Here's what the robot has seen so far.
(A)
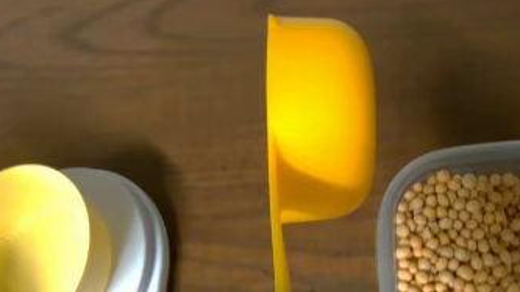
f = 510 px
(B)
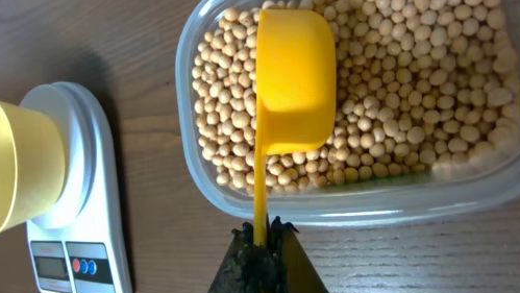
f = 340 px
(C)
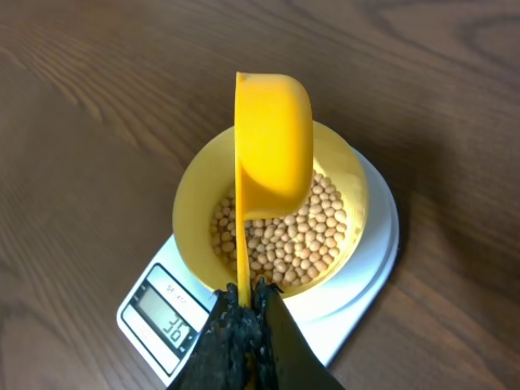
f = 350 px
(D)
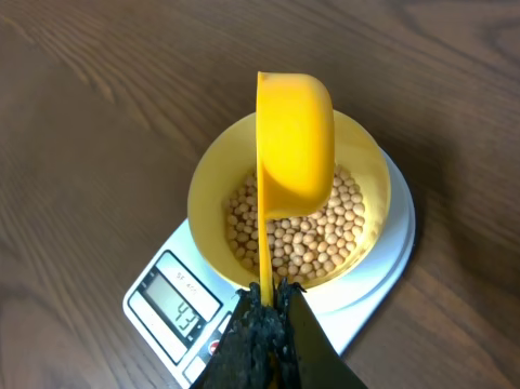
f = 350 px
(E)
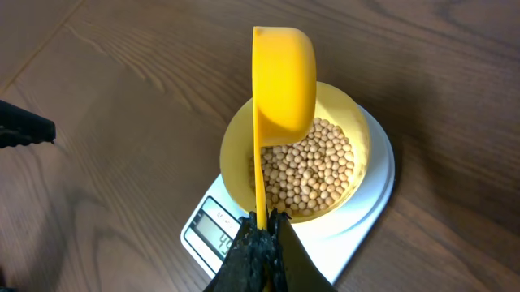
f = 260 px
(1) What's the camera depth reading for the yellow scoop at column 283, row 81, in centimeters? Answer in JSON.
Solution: {"value_cm": 11.6}
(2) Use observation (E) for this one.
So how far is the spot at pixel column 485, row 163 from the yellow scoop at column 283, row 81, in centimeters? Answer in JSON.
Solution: {"value_cm": 21.1}
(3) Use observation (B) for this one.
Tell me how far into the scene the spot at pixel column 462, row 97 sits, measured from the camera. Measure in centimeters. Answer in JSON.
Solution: {"value_cm": 14.4}
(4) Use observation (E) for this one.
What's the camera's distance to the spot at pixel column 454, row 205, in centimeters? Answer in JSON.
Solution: {"value_cm": 21.5}
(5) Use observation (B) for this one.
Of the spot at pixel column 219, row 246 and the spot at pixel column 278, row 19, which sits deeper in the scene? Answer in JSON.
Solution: {"value": "spot at pixel column 219, row 246"}
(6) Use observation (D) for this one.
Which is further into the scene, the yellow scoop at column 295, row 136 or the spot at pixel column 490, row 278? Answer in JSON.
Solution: {"value": "spot at pixel column 490, row 278"}
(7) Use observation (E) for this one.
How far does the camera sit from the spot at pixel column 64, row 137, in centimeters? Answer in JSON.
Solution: {"value_cm": 47.4}
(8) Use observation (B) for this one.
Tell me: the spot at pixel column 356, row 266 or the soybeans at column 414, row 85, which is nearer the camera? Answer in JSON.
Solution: {"value": "soybeans at column 414, row 85"}
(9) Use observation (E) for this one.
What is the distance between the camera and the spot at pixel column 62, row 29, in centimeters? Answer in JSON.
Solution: {"value_cm": 66.7}
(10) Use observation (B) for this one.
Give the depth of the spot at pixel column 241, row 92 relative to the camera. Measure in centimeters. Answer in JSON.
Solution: {"value_cm": 16.7}
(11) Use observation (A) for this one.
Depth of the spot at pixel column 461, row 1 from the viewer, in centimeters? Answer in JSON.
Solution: {"value_cm": 39.4}
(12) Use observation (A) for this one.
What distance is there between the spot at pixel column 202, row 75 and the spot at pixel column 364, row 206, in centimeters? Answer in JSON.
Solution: {"value_cm": 18.2}
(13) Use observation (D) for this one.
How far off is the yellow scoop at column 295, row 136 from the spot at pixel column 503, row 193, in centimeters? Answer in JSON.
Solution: {"value_cm": 20.8}
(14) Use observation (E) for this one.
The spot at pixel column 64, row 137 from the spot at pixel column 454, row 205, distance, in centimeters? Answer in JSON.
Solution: {"value_cm": 57.7}
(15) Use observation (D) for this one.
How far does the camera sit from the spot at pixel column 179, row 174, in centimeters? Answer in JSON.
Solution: {"value_cm": 33.3}
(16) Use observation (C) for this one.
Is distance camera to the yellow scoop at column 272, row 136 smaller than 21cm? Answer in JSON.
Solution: {"value": true}
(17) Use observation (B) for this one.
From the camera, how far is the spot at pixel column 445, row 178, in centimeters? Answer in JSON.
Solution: {"value_cm": 14.2}
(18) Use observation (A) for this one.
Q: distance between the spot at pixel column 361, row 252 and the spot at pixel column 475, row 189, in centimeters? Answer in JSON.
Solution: {"value_cm": 9.3}
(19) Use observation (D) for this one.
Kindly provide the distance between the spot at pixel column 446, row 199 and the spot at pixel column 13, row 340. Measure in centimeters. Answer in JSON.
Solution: {"value_cm": 38.2}
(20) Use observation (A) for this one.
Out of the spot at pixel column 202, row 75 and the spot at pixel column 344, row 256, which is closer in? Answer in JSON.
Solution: {"value": "spot at pixel column 344, row 256"}
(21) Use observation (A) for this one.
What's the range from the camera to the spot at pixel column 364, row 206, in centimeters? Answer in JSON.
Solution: {"value_cm": 34.4}
